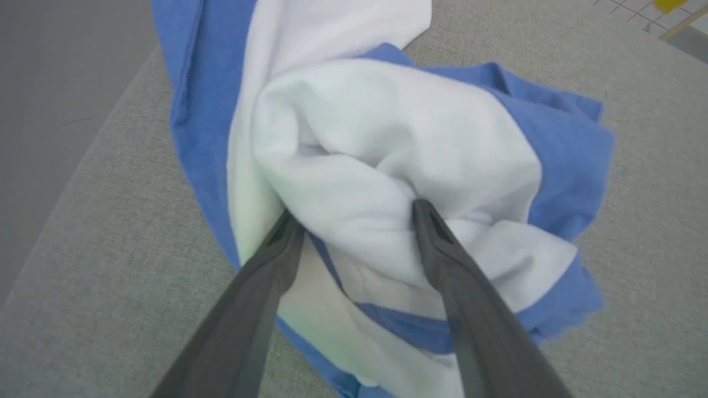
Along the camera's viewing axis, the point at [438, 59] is two hundred eight millimetres out.
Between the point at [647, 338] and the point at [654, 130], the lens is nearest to the point at [647, 338].
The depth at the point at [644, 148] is one hundred ninety-eight millimetres.
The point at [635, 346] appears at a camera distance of one hundred fifty millimetres.
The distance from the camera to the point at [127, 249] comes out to one hundred fifty-eight millimetres.
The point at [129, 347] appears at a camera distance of one hundred forty-two millimetres.
